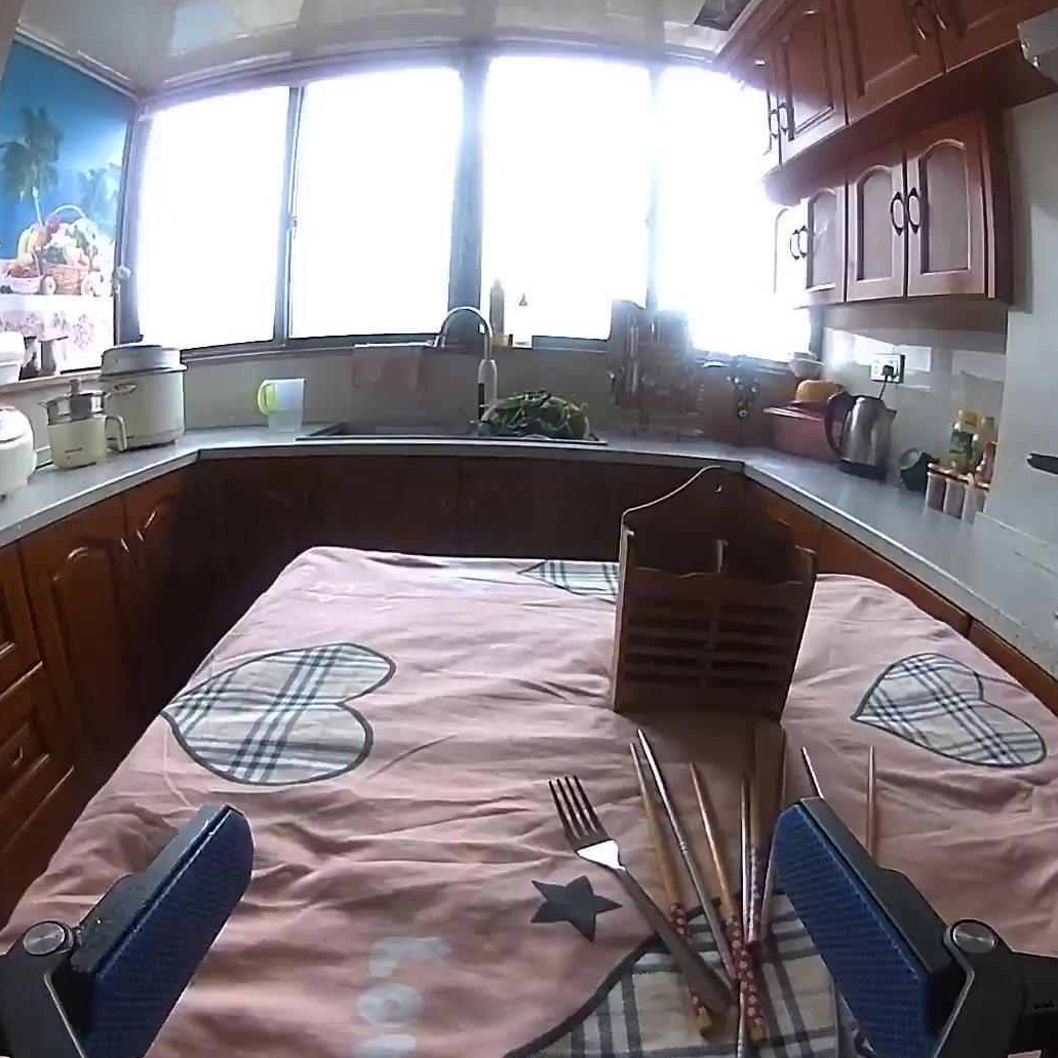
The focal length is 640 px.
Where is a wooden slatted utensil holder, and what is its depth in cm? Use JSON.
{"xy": [713, 576], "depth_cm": 43.5}
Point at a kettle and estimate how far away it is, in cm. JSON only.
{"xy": [856, 419], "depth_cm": 145.9}
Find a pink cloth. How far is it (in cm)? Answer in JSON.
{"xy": [337, 1040], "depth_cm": 21.6}
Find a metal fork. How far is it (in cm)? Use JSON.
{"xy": [588, 839], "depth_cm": 34.4}
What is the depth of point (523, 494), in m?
1.52
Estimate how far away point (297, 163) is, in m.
1.79
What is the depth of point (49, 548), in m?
0.94
